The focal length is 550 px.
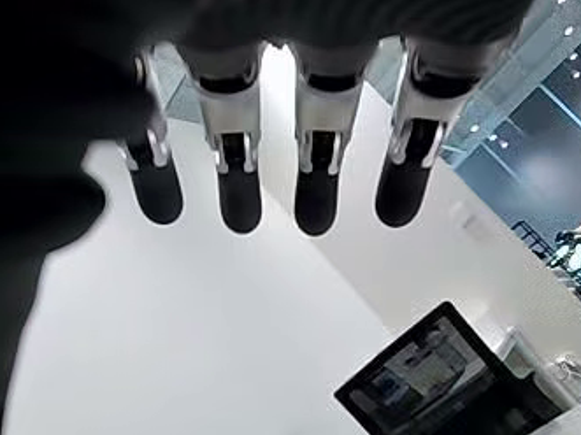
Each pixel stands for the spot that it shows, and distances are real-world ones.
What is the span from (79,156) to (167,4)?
1.8 centimetres

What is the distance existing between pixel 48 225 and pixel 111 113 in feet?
0.04

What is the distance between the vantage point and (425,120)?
0.15 metres

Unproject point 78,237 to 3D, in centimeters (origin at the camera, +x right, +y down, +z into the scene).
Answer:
(-2.4, 0.2, 6.2)

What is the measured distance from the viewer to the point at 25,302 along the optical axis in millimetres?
61

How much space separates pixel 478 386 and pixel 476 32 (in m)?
1.29

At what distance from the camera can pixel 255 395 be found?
1390 millimetres

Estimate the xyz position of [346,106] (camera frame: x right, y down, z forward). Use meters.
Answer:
(0.015, -0.030, 0.163)

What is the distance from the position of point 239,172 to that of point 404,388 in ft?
3.91

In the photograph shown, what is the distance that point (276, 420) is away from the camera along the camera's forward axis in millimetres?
1366

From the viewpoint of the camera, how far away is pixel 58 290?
123.2 cm

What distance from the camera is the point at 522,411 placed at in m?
1.23

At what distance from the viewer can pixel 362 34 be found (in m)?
0.09

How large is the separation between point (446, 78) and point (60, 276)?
127.9 centimetres

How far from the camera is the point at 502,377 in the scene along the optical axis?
1245mm

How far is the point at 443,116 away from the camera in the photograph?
0.15 meters

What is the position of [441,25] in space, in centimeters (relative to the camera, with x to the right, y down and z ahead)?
(2.2, -2.7, 9.0)
